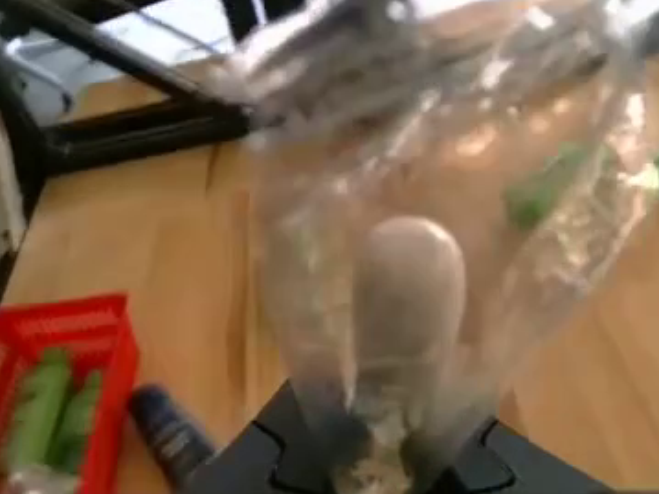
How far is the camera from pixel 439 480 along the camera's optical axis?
0.067 meters

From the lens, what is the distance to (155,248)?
52.9 centimetres

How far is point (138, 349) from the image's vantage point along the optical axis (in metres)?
0.437

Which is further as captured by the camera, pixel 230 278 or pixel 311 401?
pixel 230 278

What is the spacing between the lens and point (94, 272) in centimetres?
52.2

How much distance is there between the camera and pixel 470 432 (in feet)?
0.228

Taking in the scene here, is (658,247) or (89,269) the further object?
(89,269)

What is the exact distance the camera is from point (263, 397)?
407 mm

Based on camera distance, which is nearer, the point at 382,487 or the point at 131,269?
the point at 382,487

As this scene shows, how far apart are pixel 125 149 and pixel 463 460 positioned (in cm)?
62.3

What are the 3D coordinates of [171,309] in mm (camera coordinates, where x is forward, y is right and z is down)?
(476, -128, 51)

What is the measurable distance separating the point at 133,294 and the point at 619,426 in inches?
14.63

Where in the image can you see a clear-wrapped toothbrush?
(421, 212)

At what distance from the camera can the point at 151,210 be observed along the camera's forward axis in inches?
22.34

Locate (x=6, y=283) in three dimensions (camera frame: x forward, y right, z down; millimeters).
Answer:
(534, -299, 34)

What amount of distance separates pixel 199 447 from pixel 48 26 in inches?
15.66

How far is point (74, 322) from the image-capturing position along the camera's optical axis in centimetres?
43.0

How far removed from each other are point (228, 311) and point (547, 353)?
0.235 metres
